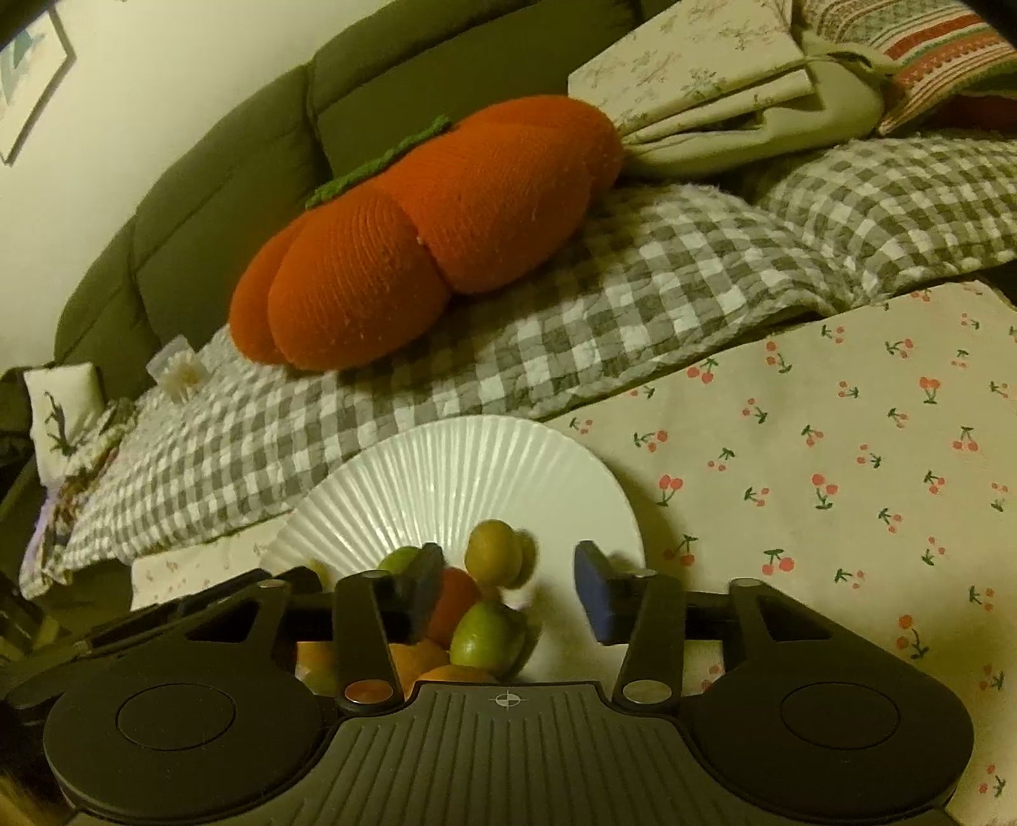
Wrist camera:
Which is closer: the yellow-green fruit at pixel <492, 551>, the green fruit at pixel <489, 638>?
The closer one is the green fruit.
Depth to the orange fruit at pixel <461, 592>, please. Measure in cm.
It's about 19.4 centimetres away.
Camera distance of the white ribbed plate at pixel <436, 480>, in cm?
Its depth is about 25.1 centimetres.
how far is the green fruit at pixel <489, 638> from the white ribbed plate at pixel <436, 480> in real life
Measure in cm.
It's about 10.4 centimetres.
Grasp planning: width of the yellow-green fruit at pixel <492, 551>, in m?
Around 0.026 metres across.
